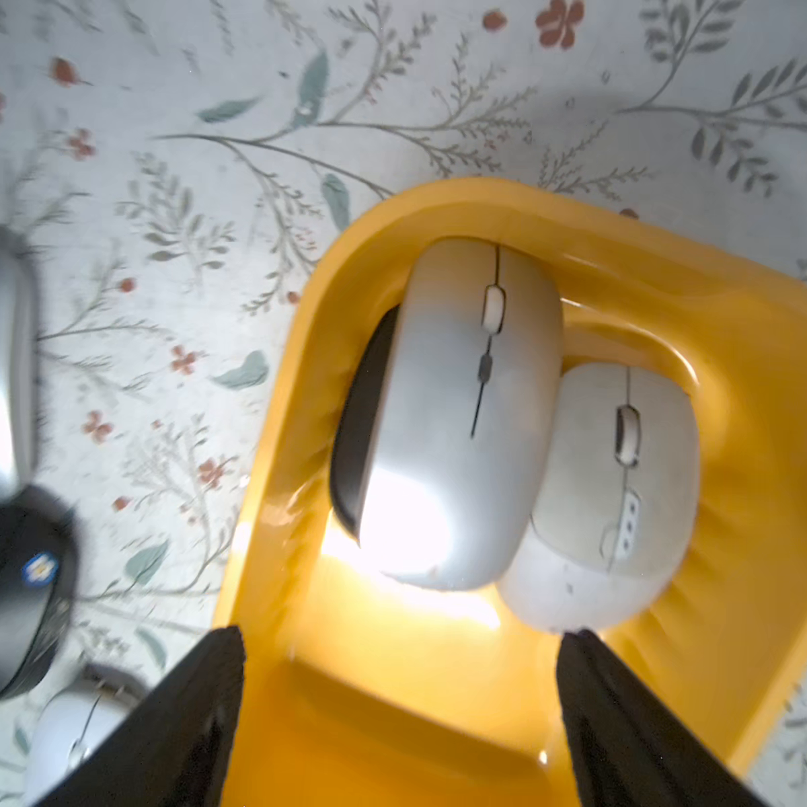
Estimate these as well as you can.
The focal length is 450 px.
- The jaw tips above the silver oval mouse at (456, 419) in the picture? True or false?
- false
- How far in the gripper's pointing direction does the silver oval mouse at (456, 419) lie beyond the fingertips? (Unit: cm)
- 6.2 cm
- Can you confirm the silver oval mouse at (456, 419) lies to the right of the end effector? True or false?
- true
